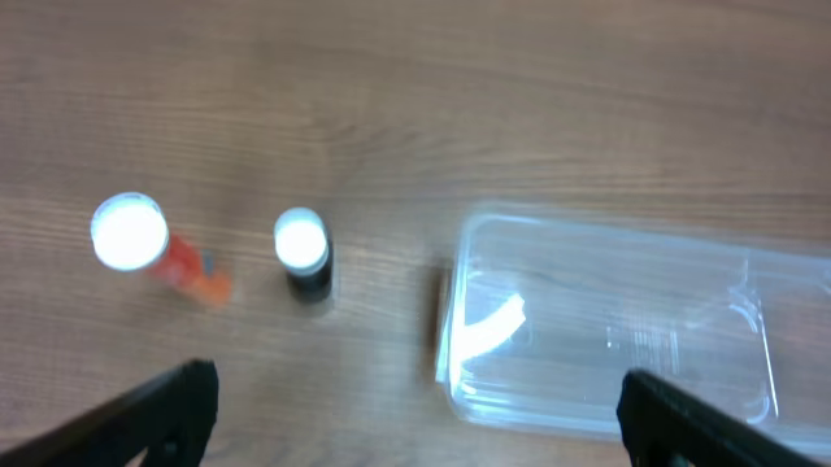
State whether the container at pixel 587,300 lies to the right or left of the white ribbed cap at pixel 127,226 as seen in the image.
right

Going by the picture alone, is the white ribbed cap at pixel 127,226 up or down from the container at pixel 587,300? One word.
up

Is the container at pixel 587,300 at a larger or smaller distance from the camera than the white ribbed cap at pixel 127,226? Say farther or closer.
farther

